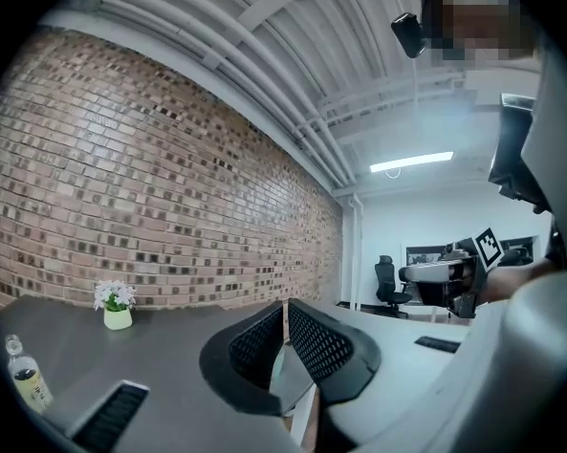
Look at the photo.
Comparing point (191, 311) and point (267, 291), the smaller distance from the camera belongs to point (191, 311).
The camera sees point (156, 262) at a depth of 63.6 cm.
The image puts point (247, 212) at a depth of 116.5 cm.
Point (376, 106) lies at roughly 106.4 cm from the camera.
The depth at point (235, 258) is 105.3 cm.
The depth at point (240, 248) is 109.4 cm.
